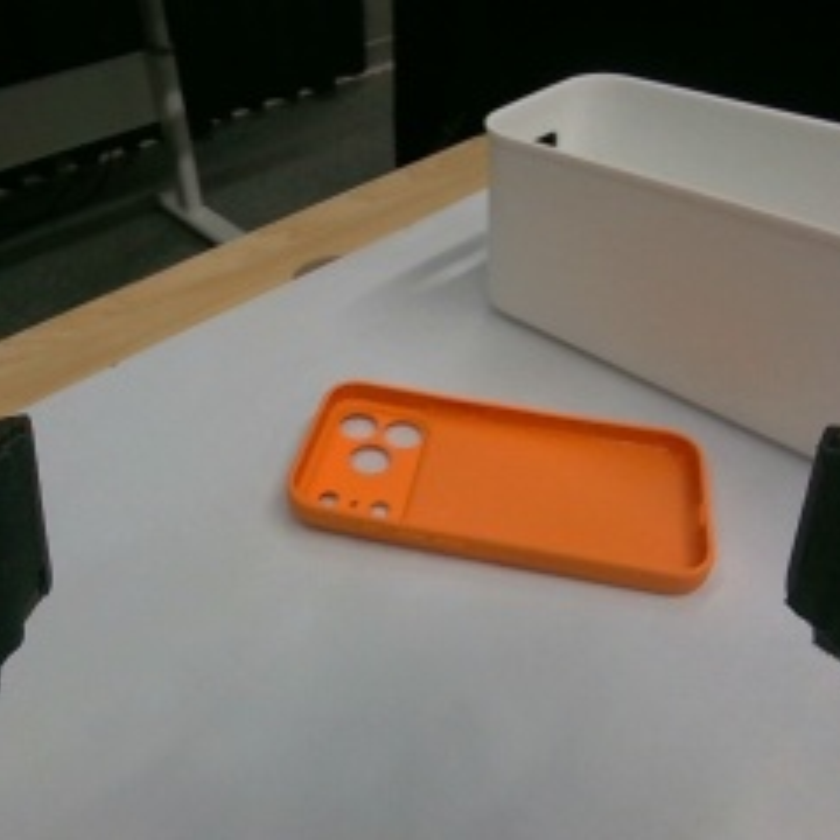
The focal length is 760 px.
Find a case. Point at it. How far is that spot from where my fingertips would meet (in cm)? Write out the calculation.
Where the fingertips would meet: at (411, 471), depth: about 11.4 cm
Case: at (505, 484), depth: about 29.7 cm
Forward = object depth - fingertip depth = 29.7 - 11.4 = 18.3 cm
Right of the fingertips: about 5.2 cm
Down from the fingertips: about 1.7 cm
Straight-line distance = sqrt(forward^2 + right^2 + down^2) = sqrt(18.3^2 + 5.2^2 + 1.7^2) = 19.1 cm
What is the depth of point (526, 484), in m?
0.296
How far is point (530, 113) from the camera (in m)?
0.355
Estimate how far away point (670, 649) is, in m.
0.241
